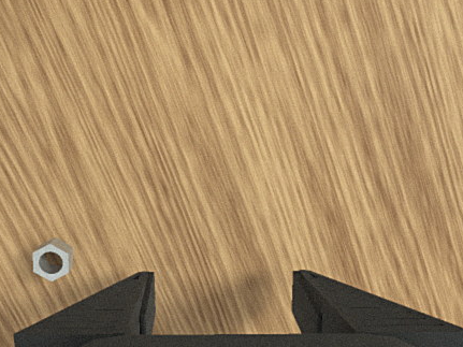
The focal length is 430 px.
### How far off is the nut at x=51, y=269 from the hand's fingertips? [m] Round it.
approximately 0.06 m

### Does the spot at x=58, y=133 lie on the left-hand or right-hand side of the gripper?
left

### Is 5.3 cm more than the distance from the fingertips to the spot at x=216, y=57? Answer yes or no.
no

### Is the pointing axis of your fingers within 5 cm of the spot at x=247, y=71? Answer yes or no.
no

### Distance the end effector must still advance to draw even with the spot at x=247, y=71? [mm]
approximately 7 mm

